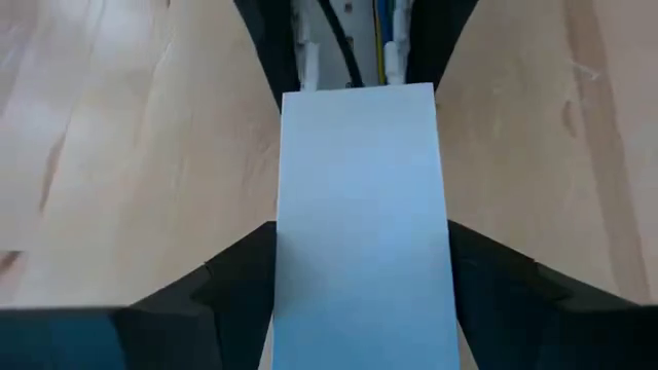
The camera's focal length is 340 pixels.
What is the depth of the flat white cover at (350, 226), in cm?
9.2
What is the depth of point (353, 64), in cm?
12.2
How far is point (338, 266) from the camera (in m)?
0.09
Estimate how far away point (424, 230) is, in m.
0.09
